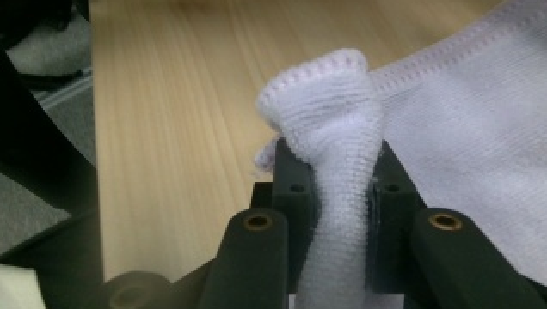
Which is closer to the camera if you compare the point at (x=344, y=273) and the point at (x=348, y=9)?
Answer:
The point at (x=344, y=273)
dist the point at (x=110, y=261) to the point at (x=348, y=9) in inches?
Answer:
6 in
How much distance separates the camera from the point at (x=365, y=198) in inches?
Answer:
3 in
